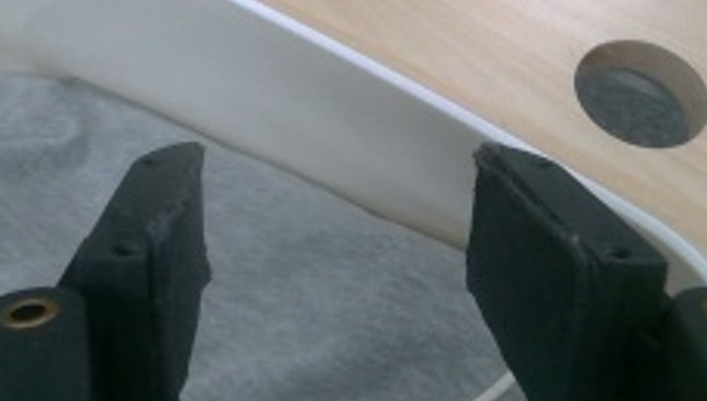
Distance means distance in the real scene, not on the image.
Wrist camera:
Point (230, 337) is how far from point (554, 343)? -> The Euclidean distance from point (554, 343) to point (230, 337) measures 10.7 cm.
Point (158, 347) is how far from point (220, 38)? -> The Euclidean distance from point (220, 38) to point (158, 347) measures 11.4 cm.
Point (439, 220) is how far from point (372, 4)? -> The Euclidean distance from point (372, 4) to point (439, 220) measures 13.6 cm.
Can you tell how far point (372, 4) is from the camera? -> The camera sees point (372, 4) at a depth of 27.6 cm.
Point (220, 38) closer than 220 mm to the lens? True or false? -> True.
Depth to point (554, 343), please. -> Relative to the camera, point (554, 343) sits at a depth of 8.0 cm.
